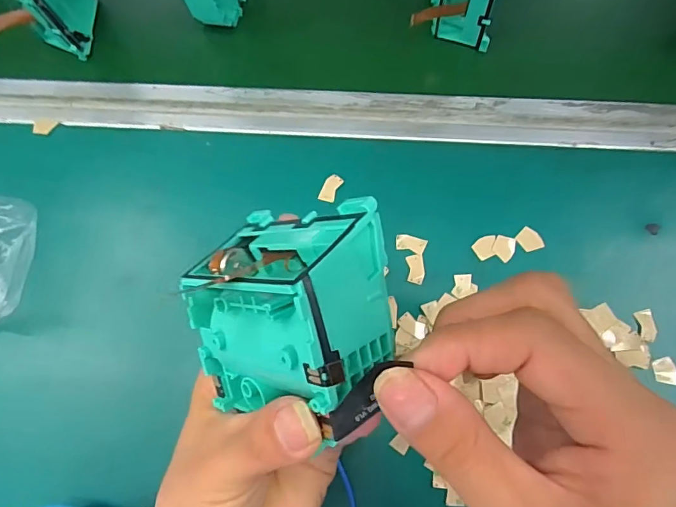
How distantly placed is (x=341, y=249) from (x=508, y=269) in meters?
0.204

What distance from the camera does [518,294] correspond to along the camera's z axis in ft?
0.468

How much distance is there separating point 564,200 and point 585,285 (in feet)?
0.197

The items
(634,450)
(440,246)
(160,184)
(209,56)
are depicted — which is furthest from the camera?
(209,56)

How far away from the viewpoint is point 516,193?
1.042 feet

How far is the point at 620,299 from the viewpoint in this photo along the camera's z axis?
11.69 inches

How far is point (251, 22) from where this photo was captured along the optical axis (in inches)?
15.79

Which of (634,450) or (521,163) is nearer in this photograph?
(634,450)

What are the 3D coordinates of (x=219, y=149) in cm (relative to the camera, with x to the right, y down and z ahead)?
(-8.5, -7.6, 34.7)

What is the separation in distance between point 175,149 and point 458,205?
21.1 centimetres

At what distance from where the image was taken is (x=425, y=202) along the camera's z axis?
1.065ft

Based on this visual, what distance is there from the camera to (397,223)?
32.0cm

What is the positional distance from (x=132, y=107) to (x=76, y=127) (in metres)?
0.044

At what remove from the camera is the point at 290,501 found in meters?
0.189

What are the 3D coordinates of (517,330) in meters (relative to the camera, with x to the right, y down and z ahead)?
(0.049, 0.021, 0.123)

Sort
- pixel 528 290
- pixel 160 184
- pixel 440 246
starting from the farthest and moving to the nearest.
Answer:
pixel 160 184 > pixel 440 246 > pixel 528 290

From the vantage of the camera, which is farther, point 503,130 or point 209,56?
point 209,56

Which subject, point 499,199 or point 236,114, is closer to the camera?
point 499,199

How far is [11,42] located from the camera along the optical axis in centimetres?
42.5

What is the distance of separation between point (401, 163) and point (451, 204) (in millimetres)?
46

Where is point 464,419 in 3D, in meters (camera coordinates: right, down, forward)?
(0.035, 0.045, 0.123)

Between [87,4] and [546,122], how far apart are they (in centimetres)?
37.1

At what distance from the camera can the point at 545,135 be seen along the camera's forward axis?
328mm
